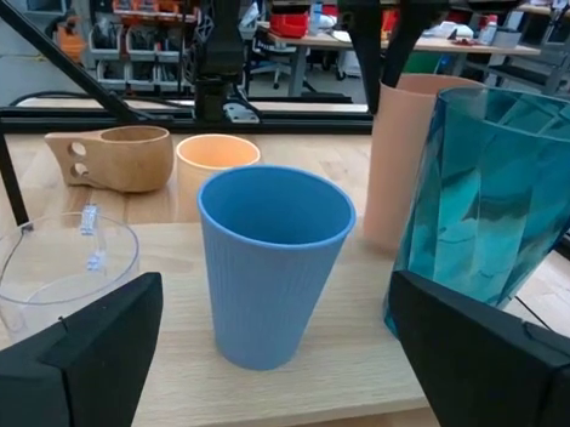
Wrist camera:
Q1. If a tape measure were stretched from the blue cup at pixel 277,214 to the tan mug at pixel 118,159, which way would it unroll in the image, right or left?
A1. left

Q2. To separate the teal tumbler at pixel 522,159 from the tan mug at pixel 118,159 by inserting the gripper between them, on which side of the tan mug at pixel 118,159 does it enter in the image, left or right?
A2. right

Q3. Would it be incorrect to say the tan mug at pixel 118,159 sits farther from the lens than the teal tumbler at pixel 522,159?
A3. no

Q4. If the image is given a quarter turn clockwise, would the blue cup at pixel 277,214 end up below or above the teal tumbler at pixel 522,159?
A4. above

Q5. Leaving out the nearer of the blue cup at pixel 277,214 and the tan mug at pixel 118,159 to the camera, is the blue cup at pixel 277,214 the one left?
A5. no

